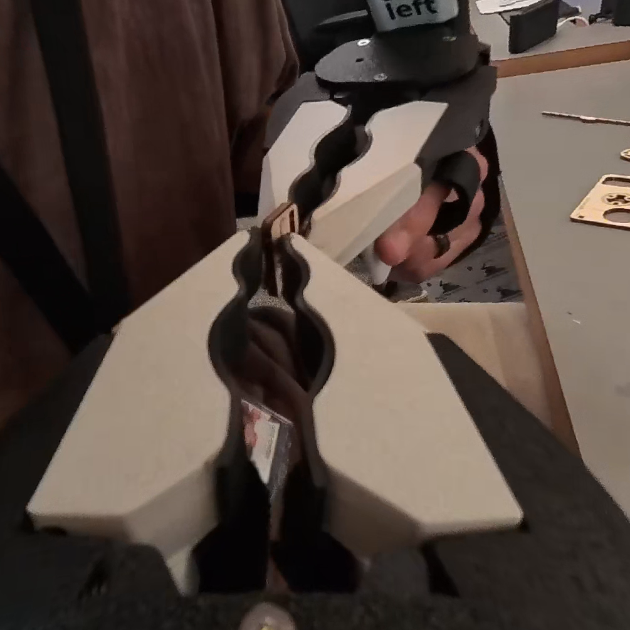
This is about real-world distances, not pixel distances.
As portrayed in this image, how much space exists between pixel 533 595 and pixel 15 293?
16.7cm

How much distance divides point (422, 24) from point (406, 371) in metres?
0.210

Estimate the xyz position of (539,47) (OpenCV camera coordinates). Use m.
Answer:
(0.357, -0.435, 0.825)

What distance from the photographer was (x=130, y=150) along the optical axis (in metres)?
0.209

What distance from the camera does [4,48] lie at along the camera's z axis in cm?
15.1

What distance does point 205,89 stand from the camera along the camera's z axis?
248 mm

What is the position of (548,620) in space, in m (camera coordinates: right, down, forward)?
(0.025, 0.033, 0.058)

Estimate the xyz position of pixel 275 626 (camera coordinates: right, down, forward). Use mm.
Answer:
(-4, 32, 54)

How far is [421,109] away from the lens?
0.196 meters

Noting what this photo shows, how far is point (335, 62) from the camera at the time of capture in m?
0.231

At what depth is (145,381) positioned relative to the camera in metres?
0.083

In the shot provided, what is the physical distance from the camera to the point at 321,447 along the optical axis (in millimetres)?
75

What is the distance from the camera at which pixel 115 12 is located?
0.193 m

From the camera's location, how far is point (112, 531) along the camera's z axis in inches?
2.49
